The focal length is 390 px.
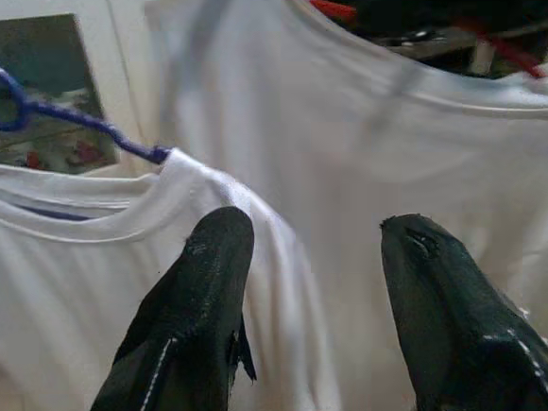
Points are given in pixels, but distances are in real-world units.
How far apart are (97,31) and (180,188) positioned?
0.662 metres

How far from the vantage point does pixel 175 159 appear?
0.236 metres

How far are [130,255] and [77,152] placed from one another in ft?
2.319

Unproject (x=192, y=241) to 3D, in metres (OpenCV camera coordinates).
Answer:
(-0.017, 0.008, 0.082)

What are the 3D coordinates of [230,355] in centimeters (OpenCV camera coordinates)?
(-0.8, 2.9, 7.4)

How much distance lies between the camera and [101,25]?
2.432ft

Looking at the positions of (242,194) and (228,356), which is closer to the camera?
(228,356)

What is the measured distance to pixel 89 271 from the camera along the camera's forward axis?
0.298 m

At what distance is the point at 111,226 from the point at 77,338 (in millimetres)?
139

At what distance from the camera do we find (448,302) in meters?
0.066

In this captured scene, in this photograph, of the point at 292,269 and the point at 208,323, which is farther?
the point at 292,269

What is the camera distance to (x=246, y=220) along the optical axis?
9.6 centimetres

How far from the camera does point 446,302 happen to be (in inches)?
2.60

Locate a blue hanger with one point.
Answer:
(67, 113)

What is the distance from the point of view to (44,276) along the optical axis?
0.303 metres

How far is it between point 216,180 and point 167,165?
1.28 inches

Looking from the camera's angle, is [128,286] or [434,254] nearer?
[434,254]

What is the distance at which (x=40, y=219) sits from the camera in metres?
0.278
